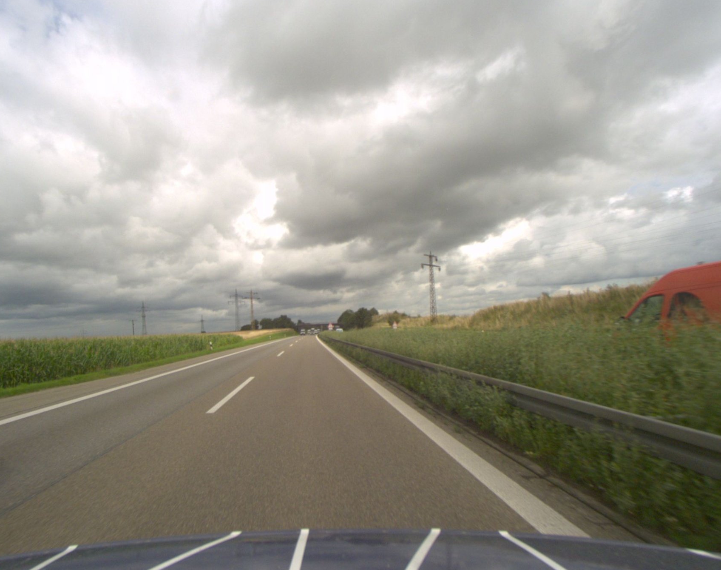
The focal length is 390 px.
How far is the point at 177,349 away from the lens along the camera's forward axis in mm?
34044

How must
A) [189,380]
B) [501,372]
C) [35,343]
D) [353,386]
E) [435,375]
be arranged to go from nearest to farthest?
[501,372] → [435,375] → [353,386] → [189,380] → [35,343]

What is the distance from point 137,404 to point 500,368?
8001 mm

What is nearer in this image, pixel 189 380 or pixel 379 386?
pixel 379 386

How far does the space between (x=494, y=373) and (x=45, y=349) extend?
21.1 metres

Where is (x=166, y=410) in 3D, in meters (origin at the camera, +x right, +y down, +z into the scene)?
(-4.33, 2.75, 7.82)

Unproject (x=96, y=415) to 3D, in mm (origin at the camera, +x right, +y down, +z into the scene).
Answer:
(-5649, 2741, 7300)

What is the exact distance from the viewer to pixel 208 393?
10.2 meters

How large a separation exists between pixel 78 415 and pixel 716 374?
997 cm

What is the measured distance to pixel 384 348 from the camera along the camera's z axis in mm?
13838

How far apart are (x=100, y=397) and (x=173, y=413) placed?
3798 millimetres

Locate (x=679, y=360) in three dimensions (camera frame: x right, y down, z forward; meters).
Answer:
(3.32, 0.83, 4.55)

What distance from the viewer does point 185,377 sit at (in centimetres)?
1380

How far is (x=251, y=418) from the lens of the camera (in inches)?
279

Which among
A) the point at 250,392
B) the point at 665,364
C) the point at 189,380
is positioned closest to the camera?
the point at 665,364

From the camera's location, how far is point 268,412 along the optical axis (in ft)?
24.9

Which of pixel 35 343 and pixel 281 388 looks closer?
pixel 281 388

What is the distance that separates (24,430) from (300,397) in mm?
5714

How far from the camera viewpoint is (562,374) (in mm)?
4892

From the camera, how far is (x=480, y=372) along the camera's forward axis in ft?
22.0

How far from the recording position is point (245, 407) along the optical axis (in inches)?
321

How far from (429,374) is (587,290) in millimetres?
41174

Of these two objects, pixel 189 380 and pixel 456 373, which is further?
pixel 189 380
